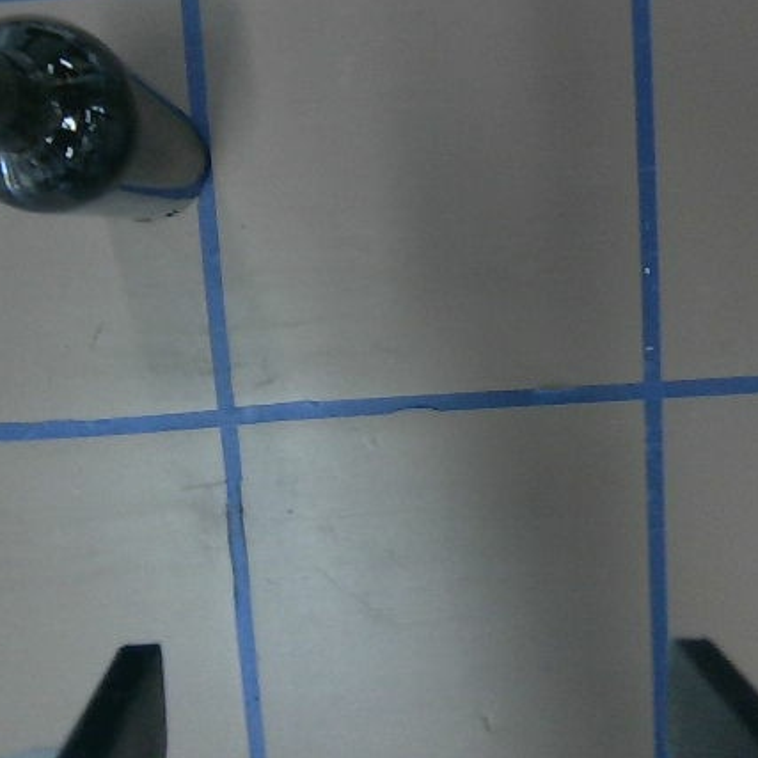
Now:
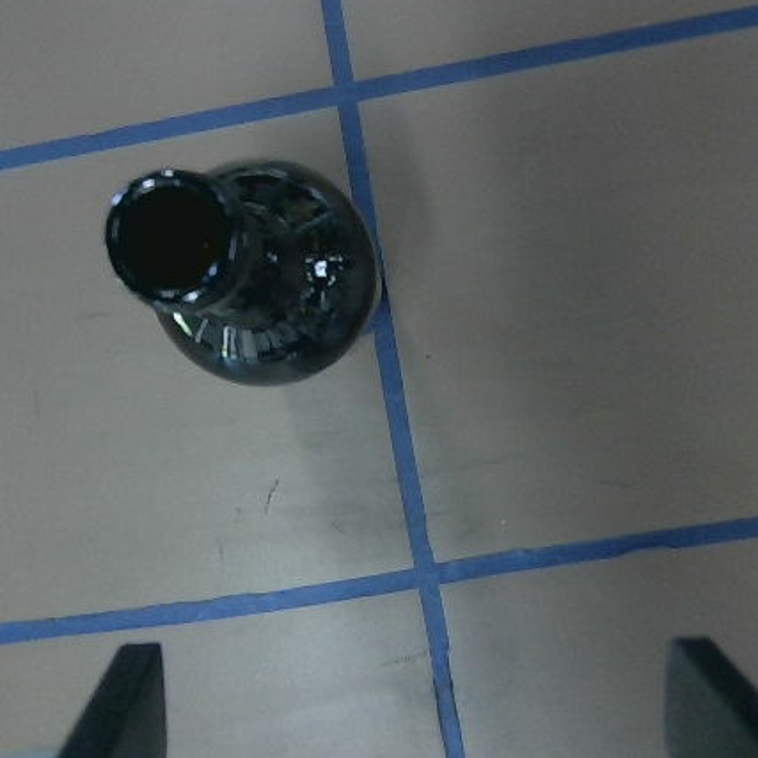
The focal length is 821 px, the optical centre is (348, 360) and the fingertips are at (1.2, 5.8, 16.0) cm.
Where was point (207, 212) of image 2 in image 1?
out of view
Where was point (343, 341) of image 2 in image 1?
[106, 176]
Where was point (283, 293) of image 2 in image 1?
[34, 125]
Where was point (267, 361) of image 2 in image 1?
[44, 190]
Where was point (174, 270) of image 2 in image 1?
out of view
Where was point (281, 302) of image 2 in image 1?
[33, 131]
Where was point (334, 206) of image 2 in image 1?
[105, 70]
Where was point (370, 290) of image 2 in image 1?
[129, 141]
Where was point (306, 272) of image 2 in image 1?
[55, 111]
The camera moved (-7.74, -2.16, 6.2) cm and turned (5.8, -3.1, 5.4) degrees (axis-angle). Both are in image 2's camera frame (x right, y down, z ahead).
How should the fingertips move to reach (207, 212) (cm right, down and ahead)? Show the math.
Same point in image 1: out of view, so can't triangulate
Estimated depth ≈ 15.8 cm
Right of the camera = (x − centre x) × depth ÷ focal length = (207 − 348) × 15.8 ÷ 821 = -2.7 cm
Down from the camera = (y − centre y) × depth ÷ focal length = (212 − 360) × 15.8 ÷ 821 = -2.8 cm
From the fingertips = (right, down, depth) − fingertips = (-2.7, -2.8, 15.8) − (1.2, 5.8, 16.0) = (-3.9, -8.6, -0.2) cm
If I closed now, would that point be between the fingertips? no
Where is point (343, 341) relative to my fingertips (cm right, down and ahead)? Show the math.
Same point in image 1: (106, 176)
Lens distortion: small
With the camera's turn undone = (106, 176) rotated by (-5.8, 3.1, -5.4) degrees = (145, 284)
Shift in x = 145 − 343 = -198 px
Pixels from centre = 145 − 348 = -203 px
Depth = (focal length × move right − pixels from centre × move ahead) ÷ shift = (821 × (-7.74) − (-203) × 6.2) ÷ (-198) = (-6354.54 − (-1258.6)) ÷ (-198) = -5095.94 ÷ (-198) = 25.7 cm
Right of the camera = (x − centre x) × depth ÷ focal length = (343 − 348) × 25.7 ÷ 821 = -0.2 cm
Down from the camera = (y − centre y) × depth ÷ focal length = (341 − 360) × 25.7 ÷ 821 = -0.6 cm
From the fingertips = (right, down, depth) − fingertips = (-0.2, -0.6, 25.7) − (1.2, 5.8, 16.0) = (-1.4, -6.4, 9.7) cm
If I closed now, would that point be between the fingertips? no
